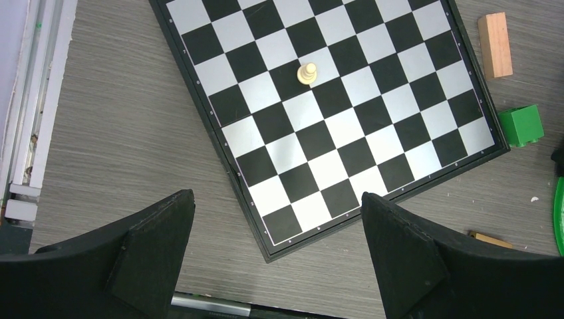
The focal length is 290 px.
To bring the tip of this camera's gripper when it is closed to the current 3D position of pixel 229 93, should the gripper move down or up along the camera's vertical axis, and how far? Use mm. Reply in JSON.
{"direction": "up", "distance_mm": 90}

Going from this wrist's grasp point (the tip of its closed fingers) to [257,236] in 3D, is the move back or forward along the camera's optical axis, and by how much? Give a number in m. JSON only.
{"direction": "forward", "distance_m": 0.167}

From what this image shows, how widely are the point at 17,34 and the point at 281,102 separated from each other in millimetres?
317

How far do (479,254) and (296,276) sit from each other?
11.98 inches

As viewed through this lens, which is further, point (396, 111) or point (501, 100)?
point (501, 100)

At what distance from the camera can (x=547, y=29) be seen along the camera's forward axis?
35.6cm

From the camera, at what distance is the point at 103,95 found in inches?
12.49

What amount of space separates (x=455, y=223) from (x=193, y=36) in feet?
1.245

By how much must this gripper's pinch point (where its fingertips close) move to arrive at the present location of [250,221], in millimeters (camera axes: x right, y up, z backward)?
(-31, -49, -165)

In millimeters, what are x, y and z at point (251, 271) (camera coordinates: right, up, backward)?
(-36, -131, -338)

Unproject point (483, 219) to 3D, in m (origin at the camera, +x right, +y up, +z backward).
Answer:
(0.254, -0.075, -0.359)

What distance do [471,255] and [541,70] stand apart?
1.413ft

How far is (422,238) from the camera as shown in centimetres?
8.4

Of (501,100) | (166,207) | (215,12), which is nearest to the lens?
(166,207)

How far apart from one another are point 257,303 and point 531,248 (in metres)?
0.355

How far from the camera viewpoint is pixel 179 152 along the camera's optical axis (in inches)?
12.85

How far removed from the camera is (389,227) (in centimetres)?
10.9

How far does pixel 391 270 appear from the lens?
108 millimetres

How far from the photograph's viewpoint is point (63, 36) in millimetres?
318

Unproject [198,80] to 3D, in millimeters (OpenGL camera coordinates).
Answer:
(-89, 86, -306)

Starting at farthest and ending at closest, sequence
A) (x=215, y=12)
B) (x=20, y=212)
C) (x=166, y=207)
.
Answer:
1. (x=20, y=212)
2. (x=215, y=12)
3. (x=166, y=207)

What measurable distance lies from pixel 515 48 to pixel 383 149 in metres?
0.220

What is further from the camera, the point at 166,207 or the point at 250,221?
the point at 250,221

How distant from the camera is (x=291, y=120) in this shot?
314 millimetres

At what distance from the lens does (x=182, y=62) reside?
0.998ft

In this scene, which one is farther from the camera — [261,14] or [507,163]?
[507,163]

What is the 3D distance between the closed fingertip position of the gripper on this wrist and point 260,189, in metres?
0.167
